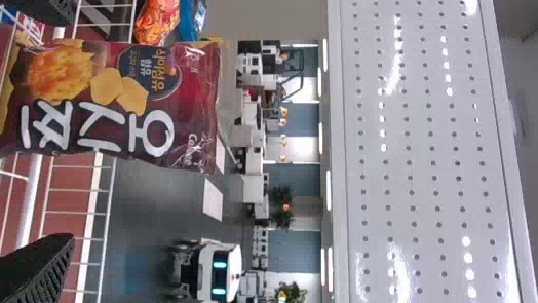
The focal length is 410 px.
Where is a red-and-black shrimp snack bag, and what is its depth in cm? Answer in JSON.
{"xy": [123, 100], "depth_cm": 41.6}
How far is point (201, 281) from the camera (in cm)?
400.1
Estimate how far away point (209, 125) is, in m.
0.454
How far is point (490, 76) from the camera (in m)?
0.445
